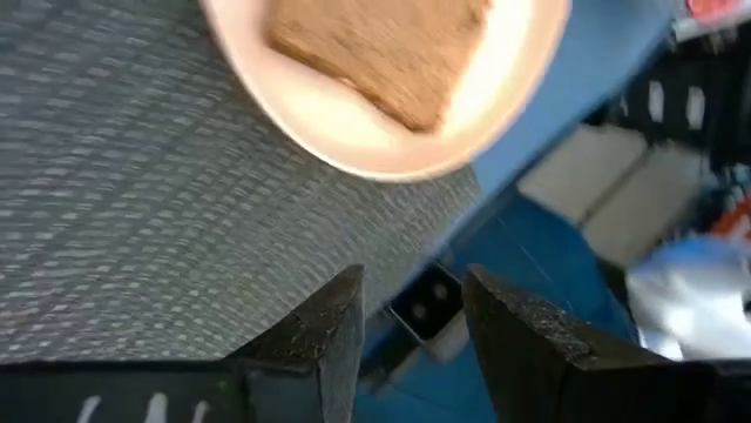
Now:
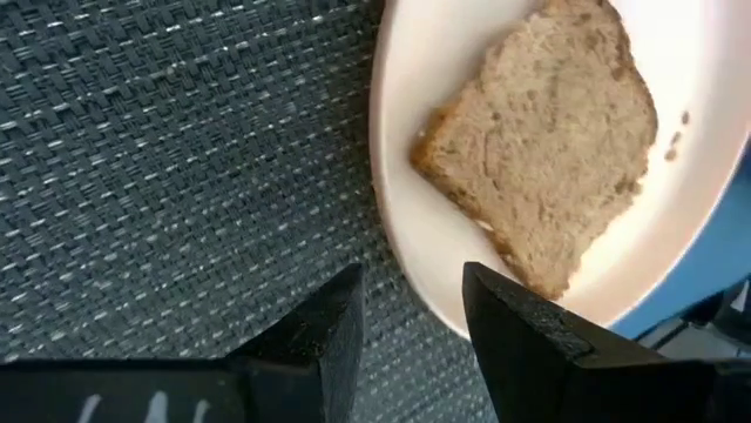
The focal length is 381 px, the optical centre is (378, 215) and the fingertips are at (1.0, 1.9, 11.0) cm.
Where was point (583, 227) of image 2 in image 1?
[442, 66]
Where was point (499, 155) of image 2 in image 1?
[340, 21]
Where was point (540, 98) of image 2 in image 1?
out of view
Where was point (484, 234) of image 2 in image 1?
[351, 89]
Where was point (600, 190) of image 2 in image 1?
[448, 31]
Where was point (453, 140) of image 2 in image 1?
[293, 16]
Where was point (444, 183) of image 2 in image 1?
[298, 54]
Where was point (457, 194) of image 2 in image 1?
[312, 60]
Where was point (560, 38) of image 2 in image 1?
out of view
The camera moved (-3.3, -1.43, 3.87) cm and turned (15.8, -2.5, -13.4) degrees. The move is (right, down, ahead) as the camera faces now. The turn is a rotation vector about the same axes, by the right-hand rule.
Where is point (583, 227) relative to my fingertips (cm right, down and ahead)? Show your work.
Match in image 1: (442, 66)
Lens distortion: small
Without the rotation = (442, 66) rotated by (-15.8, 2.5, 13.4) degrees = (474, 196)
Disparity in x = 474 - 583 = -109 px
Pixels from centre = 474 - 378 = 96 px
Depth = (focal length * move right - pixels from centre * move ahead) / disparity = (381 * (-3.3) - 96 * 3.87) / (-109) = (-1257.3 - 371.52) / (-109) = -1628.82 / (-109) = 14.9 cm
Right of the camera = (x - centre x) * depth / focal length = (583 - 378) * 14.9 / 381 = 8.0 cm
Down from the camera = (y - centre y) * depth / focal length = (227 - 215) * 14.9 / 381 = 0.5 cm
From the fingertips = (right, down, depth) - fingertips = (8.0, 0.5, 14.9) - (1.0, 1.9, 11.0) = (7.0, -1.4, 3.9) cm
Between the fingers? no
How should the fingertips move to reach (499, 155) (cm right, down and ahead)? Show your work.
Match in image 1: (340, 21)
Lens distortion: small
Without the rotation = (340, 21) rotated by (-15.8, 2.5, 13.4) degrees = (390, 138)
Disparity in x = 390 - 499 = -109 px
Pixels from centre = 390 - 378 = 12 px
Depth = (focal length * move right - pixels from centre * move ahead) / disparity = (381 * (-3.3) - 12 * 3.87) / (-109) = (-1257.3 - 46.44) / (-109) = -1303.74 / (-109) = 12.0 cm
Right of the camera = (x - centre x) * depth / focal length = (499 - 378) * 12.0 / 381 = 3.8 cm
Down from the camera = (y - centre y) * depth / focal length = (155 - 215) * 12.0 / 381 = -1.9 cm
From the fingertips = (right, down, depth) - fingertips = (3.8, -1.9, 12.0) - (1.0, 1.9, 11.0) = (2.8, -3.8, 1.0) cm
Between the fingers? no
